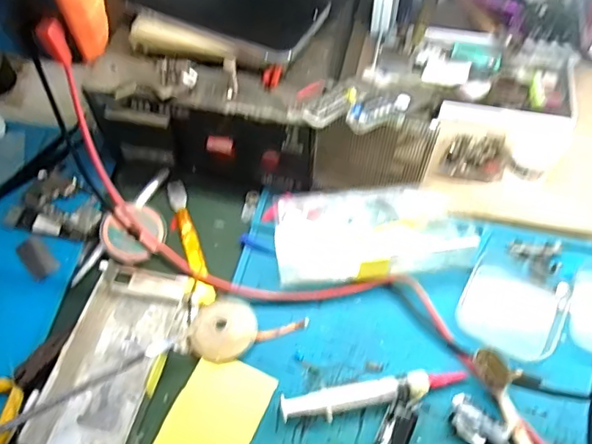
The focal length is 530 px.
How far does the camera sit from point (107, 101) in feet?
1.206

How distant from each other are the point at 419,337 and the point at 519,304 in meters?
0.073

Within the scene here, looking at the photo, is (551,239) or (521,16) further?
(521,16)

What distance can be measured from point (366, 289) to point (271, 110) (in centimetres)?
13.8

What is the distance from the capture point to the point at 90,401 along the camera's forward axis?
33.0 centimetres

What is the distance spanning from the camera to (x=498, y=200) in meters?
0.414

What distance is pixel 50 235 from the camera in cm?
39.1

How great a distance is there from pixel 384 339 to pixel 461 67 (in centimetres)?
27.4

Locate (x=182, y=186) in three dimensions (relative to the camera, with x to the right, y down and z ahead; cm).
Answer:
(-9.0, -2.9, 41.8)

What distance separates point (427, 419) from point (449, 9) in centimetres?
41.6

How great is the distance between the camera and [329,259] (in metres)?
0.359

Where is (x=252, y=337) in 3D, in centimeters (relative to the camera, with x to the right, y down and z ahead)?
(-2.8, 7.5, 34.4)

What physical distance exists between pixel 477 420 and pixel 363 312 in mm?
96

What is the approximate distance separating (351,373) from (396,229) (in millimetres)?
99

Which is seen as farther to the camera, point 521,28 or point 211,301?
point 521,28

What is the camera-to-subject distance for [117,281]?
0.372 m

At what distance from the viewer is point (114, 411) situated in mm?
328

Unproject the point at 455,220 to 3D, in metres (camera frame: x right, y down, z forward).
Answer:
(0.109, -0.001, 0.359)

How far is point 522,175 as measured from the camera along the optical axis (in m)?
0.407

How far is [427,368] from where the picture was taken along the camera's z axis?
13.31 inches

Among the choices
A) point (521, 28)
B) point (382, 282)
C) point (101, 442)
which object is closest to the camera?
point (101, 442)

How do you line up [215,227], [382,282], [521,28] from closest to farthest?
[382,282]
[215,227]
[521,28]

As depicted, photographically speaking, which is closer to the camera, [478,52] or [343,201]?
[343,201]
